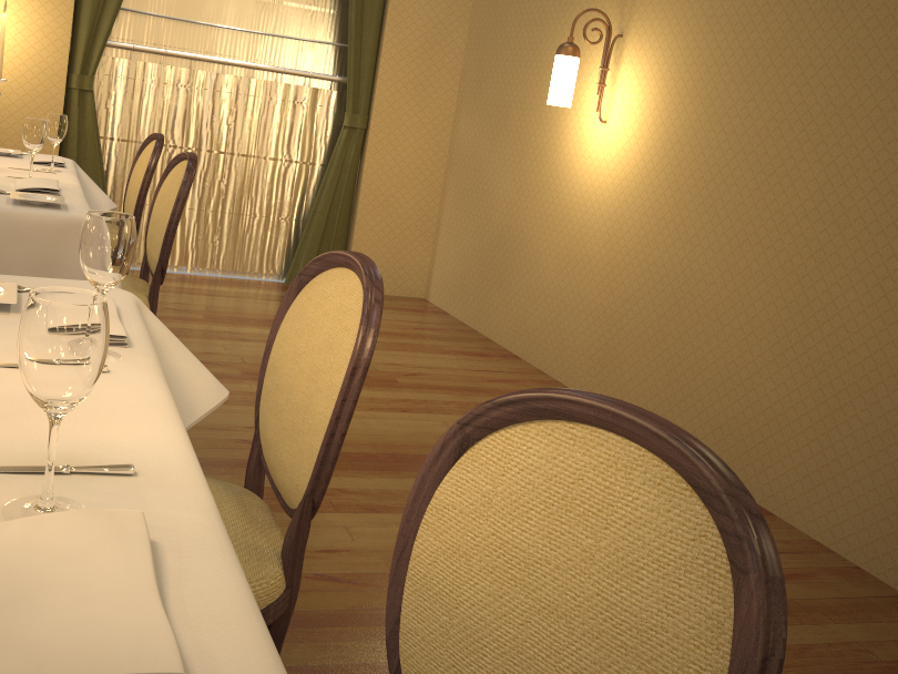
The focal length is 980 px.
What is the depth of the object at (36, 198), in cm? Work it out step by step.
Edges: (9, 194), (63, 200)
True size ≈ 16.7 cm
Size in pixels = √((63 − 9)² + (200 − 194)²) = 54 px
Depth = focal length × true size / size in pixels = 980 × 16.7 / 54 = 303.1 cm
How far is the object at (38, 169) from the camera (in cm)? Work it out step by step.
Edges: (12, 170), (58, 173)
True size ≈ 18.2 cm
Size in pixels = √((58 − 12)² + (173 − 170)²) = 46 px
Depth = focal length × true size / size in pixels = 980 × 18.2 / 46 = 387.7 cm
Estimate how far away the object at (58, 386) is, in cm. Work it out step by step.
Edges: (67, 291), (47, 513)
True size ≈ 22.3 cm
Size in pixels = √((67 − 47)² + (513 − 291)²) = 223 px
Depth = focal length × true size / size in pixels = 980 × 22.3 / 223 = 98.0 cm
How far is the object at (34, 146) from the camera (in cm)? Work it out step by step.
Edges: (31, 118), (31, 177)
True size ≈ 21.0 cm
Size in pixels = 177 − 118 = 59 px
Depth = focal length × true size / size in pixels = 980 × 21.0 / 59 = 348.8 cm
